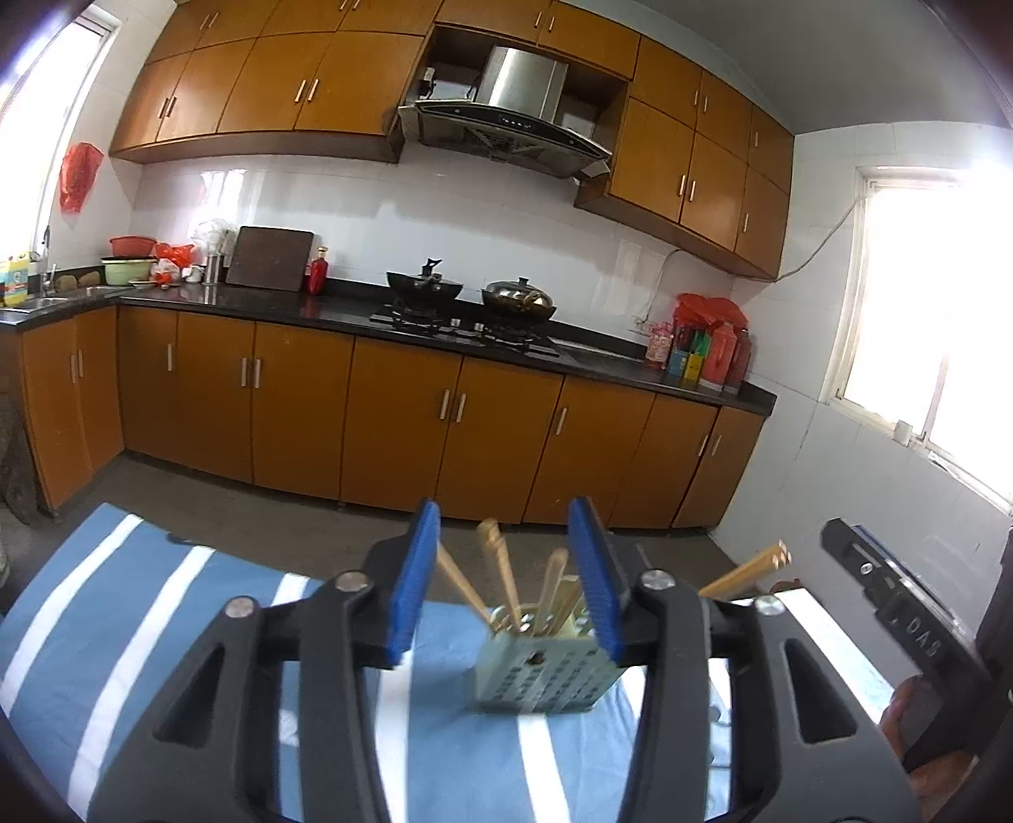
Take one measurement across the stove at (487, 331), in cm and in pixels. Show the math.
True size ≈ 79.2 cm
Opposite edges: (376, 311), (554, 343)
Apparent size = sqrt((554 - 376)^2 + (343 - 311)^2) = 181 px
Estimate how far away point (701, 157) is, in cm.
136.6
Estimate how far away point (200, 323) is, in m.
1.063
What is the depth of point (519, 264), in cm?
177.5
